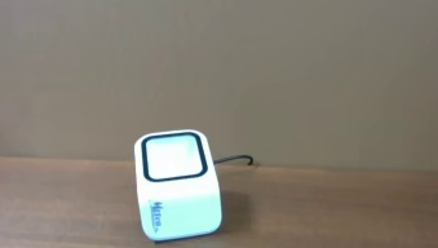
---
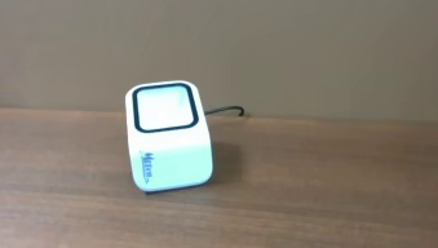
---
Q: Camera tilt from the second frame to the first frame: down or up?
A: up
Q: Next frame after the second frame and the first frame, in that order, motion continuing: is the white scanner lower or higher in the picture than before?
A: lower
